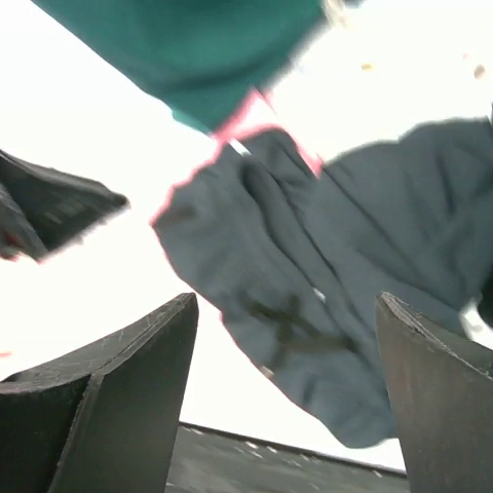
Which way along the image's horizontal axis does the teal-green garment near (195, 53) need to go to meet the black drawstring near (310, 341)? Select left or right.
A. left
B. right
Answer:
B
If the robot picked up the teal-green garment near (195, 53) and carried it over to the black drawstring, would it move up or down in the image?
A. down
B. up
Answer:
A
